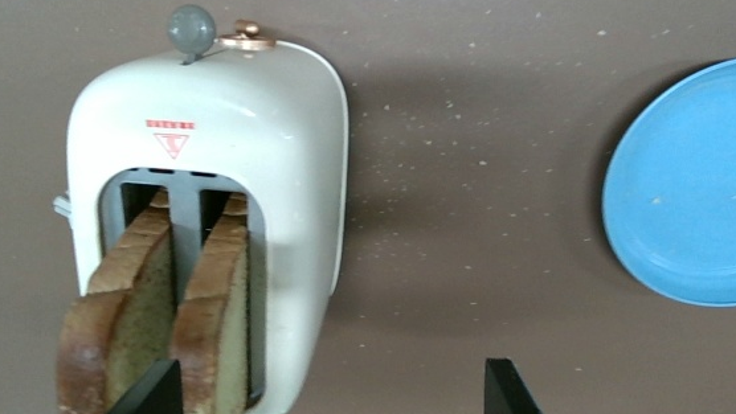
### to reach the blue plate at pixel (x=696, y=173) the gripper should move how much each direction in its frame
(a) left: 265 millimetres, down: 44 millimetres, forward: 234 millimetres
(b) right: 265 millimetres, up: 44 millimetres, forward: 234 millimetres
(c) left: 265 millimetres, up: 44 millimetres, forward: 234 millimetres
(d) right: 265 millimetres, down: 44 millimetres, forward: 234 millimetres
b

### I need to line up with the tan bread slice at pixel (x=211, y=326). How far sideways?
(a) left: 54 millimetres
(b) right: 54 millimetres
a

